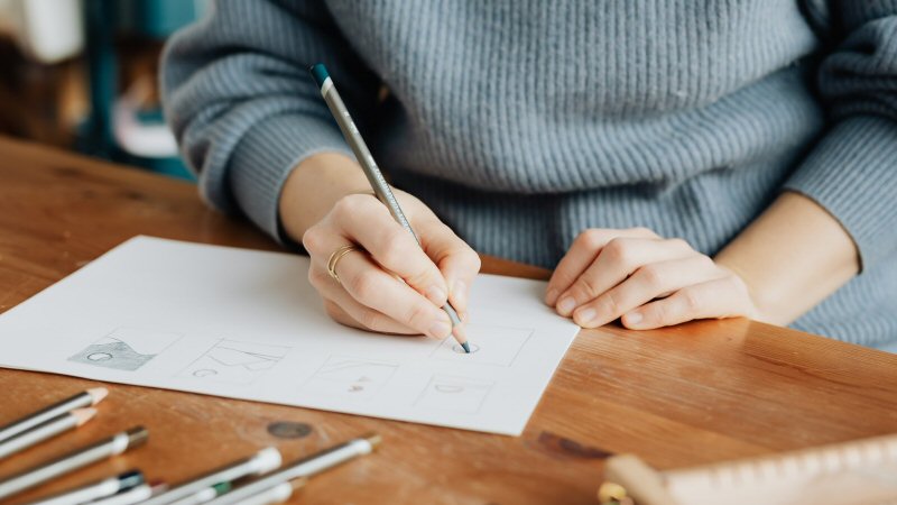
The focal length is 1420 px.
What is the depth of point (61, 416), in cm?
62.5
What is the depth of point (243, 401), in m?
0.651
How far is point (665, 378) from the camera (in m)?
0.673
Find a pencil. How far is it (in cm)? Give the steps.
Location: (372, 173)
Endpoints: (314, 65), (469, 352)
Size in the image = sqrt((469 - 314)^2 + (352 - 65)^2) = 326 px
True size ≈ 16.5 cm
Depth = focal length * true size / size in the image = 1420 * 16.5 / 326 = 71.9 cm
